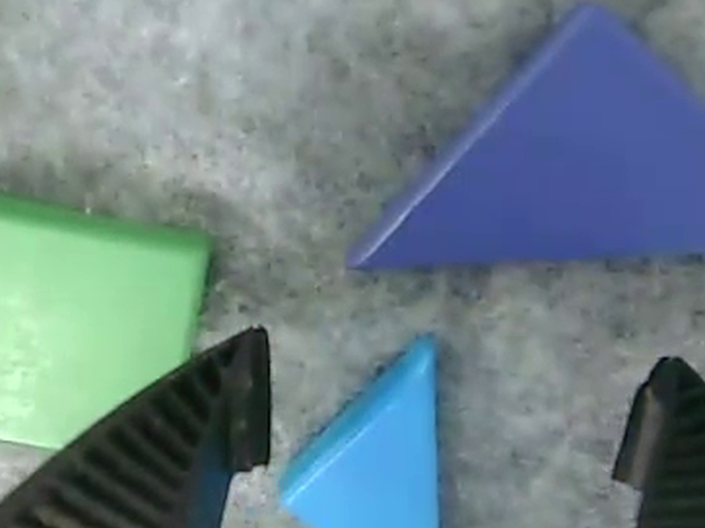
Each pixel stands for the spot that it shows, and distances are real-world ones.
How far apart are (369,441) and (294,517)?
0.025m

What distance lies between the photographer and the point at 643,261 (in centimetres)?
13.4

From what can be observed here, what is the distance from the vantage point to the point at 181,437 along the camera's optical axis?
0.339 ft

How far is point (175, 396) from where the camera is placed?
107 mm

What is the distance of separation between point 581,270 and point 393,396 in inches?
1.33

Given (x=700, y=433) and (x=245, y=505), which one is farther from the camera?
(x=245, y=505)

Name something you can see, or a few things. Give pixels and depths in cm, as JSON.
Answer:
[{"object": "small blue triangle", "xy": [377, 472], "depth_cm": 13.7}]

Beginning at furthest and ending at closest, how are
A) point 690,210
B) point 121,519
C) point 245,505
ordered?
point 245,505 > point 690,210 > point 121,519

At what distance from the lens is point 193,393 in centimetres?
10.9

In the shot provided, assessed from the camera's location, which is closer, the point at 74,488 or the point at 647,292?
the point at 74,488

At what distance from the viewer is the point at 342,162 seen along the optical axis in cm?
12.8

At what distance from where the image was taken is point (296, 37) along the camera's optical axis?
0.399 feet

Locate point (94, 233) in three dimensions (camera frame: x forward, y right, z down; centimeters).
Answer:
(12.3, -3.6, -0.4)

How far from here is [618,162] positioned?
11.8 centimetres

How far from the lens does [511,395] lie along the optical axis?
5.58 inches

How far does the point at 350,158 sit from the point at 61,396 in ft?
0.182

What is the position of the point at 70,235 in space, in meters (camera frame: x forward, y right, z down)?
(0.123, -0.040, -0.004)

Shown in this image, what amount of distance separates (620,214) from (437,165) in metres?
0.025
